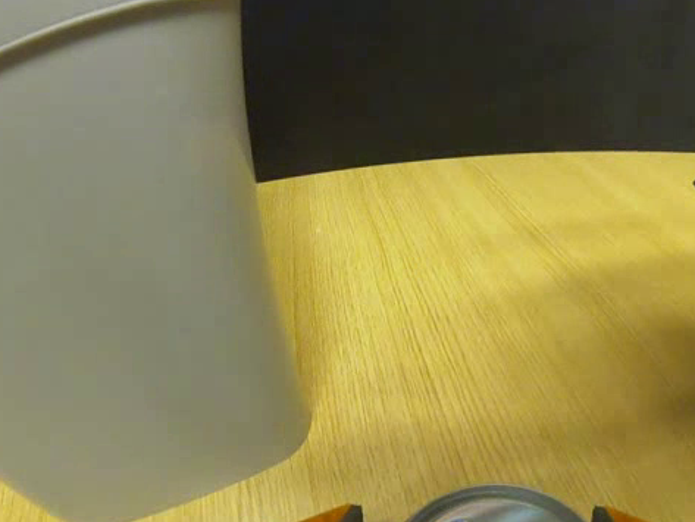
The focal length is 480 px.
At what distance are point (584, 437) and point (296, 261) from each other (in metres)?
0.300

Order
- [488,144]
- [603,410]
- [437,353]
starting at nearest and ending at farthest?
1. [603,410]
2. [437,353]
3. [488,144]

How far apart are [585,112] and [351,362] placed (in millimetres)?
505

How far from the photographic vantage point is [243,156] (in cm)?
18.1

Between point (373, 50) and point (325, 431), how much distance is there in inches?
17.16

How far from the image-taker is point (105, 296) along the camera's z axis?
17.0 centimetres

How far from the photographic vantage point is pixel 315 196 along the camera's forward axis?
0.547m

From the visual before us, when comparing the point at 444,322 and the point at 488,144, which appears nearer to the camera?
the point at 444,322

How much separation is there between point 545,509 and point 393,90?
514 millimetres

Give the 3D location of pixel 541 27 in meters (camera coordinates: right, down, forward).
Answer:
(0.201, -0.327, 0.466)

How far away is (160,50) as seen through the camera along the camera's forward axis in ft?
0.434

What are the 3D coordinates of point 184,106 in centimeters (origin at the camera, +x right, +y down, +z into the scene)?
(-5.9, -6.1, 14.9)

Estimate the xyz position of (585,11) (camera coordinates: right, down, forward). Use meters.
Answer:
(0.252, -0.361, 0.447)

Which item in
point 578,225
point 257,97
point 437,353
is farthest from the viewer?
point 257,97

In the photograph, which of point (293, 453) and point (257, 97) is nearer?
point (293, 453)

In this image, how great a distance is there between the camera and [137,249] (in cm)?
16.8

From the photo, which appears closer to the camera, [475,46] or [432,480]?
[432,480]

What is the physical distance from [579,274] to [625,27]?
0.401 m

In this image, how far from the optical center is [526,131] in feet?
1.900

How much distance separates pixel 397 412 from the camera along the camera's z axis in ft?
0.904

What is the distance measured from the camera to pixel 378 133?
563mm

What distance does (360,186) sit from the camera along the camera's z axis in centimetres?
55.7

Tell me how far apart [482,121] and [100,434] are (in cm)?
55.1
